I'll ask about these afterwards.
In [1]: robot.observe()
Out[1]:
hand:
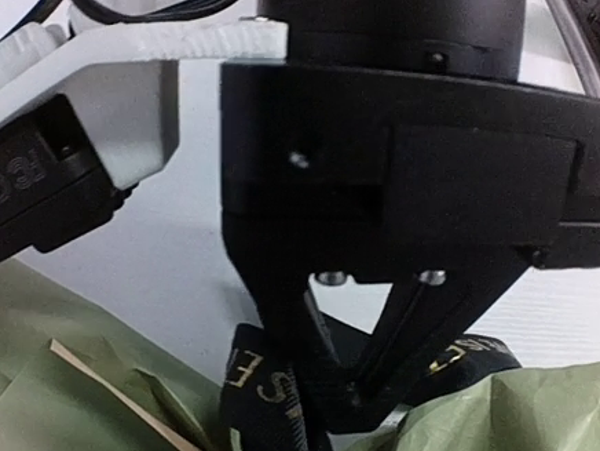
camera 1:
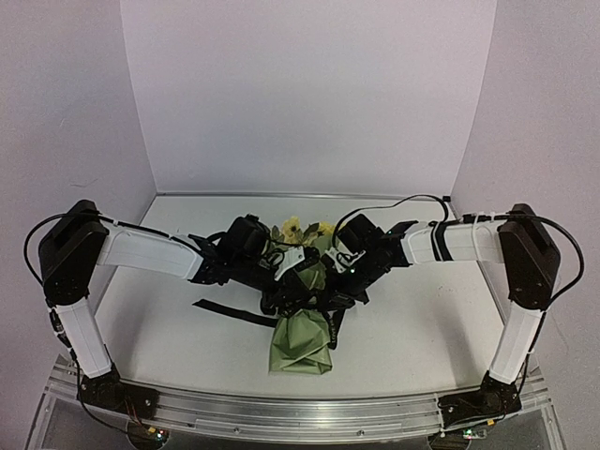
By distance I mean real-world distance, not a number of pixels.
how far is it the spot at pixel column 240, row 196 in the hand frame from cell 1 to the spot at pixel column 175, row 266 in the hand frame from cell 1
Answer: About 16.4cm
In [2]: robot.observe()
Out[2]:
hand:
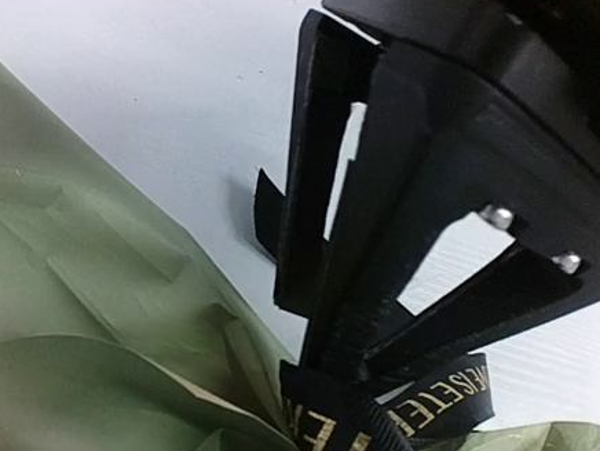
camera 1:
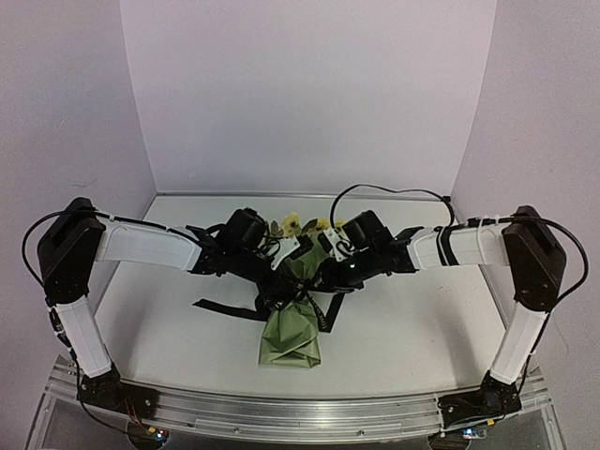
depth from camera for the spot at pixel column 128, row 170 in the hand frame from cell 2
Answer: About 22.6cm
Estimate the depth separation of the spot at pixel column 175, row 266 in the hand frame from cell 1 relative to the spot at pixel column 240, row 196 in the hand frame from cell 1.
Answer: About 15.3cm
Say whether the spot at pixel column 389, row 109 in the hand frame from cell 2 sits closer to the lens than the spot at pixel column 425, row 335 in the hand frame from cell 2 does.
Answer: Yes
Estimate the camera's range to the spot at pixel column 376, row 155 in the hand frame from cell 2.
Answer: About 6.6cm
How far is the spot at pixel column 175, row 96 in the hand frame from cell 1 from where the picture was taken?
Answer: About 8.7cm
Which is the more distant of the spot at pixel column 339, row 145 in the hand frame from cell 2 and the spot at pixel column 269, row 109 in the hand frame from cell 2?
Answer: The spot at pixel column 269, row 109 in the hand frame from cell 2
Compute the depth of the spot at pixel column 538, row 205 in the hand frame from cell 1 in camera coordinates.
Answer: About 6.5cm
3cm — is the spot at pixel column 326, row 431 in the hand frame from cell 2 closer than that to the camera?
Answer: No
